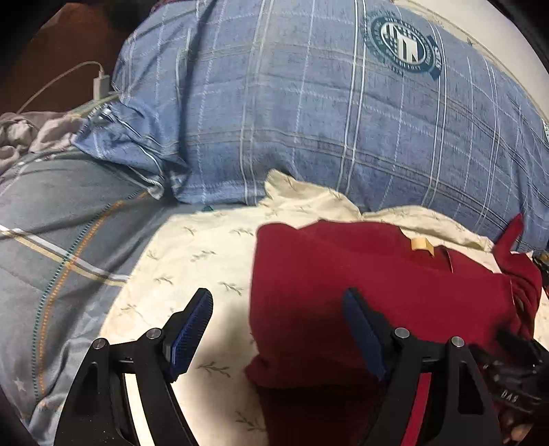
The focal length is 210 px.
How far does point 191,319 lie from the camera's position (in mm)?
84

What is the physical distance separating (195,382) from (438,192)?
1.324 feet

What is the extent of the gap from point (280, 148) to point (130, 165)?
21.9cm

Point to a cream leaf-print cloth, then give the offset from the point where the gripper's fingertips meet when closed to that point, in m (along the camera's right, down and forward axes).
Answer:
(205, 260), offset (-0.074, -0.006, 0.079)

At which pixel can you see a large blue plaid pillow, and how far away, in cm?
(326, 120), 26.5 cm

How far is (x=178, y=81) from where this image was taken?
0.239m

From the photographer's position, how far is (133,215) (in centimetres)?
24.6

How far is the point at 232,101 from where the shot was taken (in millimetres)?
268

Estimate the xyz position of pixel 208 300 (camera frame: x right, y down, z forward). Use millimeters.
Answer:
(-37, 37, 107)

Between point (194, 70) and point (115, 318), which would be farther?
point (194, 70)

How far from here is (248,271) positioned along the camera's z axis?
204 millimetres

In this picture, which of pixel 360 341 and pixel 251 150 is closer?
pixel 360 341

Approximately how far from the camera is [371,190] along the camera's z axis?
29.5 cm

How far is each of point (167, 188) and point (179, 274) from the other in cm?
17.5

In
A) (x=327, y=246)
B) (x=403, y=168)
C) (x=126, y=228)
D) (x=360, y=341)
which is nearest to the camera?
(x=360, y=341)

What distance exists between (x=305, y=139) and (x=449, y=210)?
0.280 metres

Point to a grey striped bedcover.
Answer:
(61, 247)

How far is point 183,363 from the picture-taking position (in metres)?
0.068

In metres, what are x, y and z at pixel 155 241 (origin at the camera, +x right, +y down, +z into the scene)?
(-0.158, 0.011, 0.243)

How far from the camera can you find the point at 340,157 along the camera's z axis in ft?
0.913
